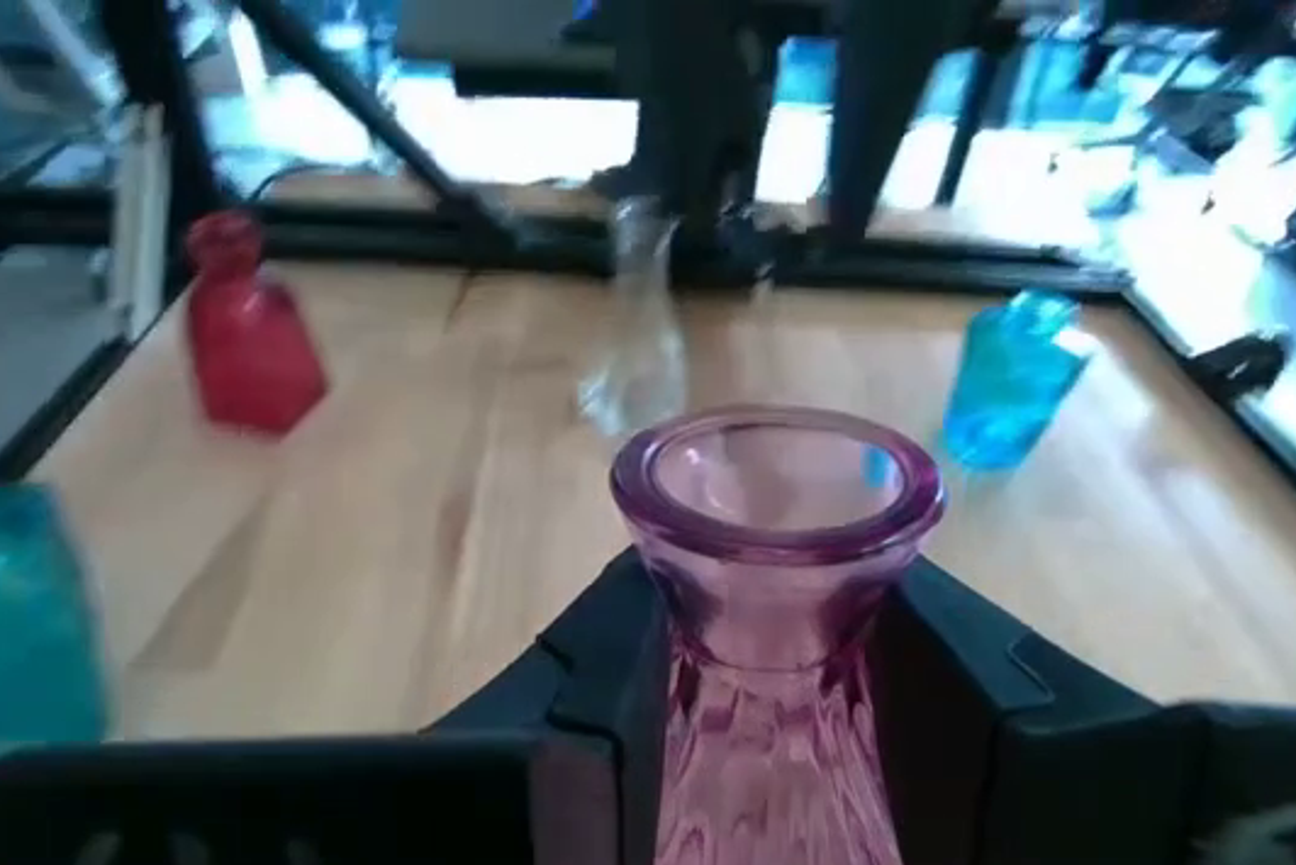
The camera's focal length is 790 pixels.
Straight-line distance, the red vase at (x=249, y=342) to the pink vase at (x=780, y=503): 40.1 cm.
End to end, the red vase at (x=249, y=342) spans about 11.9 cm.
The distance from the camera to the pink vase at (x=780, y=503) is 10.4 cm.
